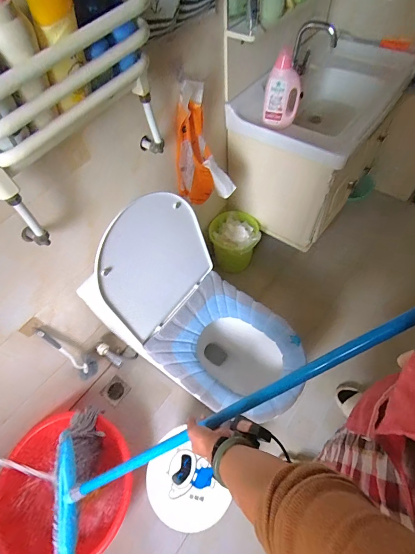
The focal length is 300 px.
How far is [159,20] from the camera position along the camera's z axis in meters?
0.653

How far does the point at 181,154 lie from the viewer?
3.396ft

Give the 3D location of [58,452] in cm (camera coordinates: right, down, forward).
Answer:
(-45.5, 53.8, 92.2)

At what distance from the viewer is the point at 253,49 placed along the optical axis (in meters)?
0.994

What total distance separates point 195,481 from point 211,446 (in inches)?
21.51

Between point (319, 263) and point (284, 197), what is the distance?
61.7 centimetres

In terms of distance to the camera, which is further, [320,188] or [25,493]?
[320,188]

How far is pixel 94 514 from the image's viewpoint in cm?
107.7

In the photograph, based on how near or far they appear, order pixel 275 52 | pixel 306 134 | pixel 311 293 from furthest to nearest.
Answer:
pixel 311 293
pixel 306 134
pixel 275 52

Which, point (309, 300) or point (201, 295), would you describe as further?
point (309, 300)

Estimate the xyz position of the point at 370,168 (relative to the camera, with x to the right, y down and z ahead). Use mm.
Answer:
(933, -618, 1720)

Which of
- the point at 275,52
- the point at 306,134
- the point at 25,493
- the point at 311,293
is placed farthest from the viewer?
the point at 311,293

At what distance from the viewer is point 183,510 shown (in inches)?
35.73

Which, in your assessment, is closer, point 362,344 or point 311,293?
point 362,344

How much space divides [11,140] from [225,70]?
0.786 meters

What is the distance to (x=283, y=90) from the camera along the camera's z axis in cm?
104.5

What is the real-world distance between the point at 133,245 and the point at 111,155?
0.811 feet

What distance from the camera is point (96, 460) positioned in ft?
3.482

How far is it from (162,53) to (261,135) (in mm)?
455

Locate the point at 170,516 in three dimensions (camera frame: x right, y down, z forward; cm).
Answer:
(-11.1, 72.0, 90.4)

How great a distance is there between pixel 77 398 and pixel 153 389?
330mm

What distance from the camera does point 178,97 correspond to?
896 mm

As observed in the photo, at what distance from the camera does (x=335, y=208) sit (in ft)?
5.125
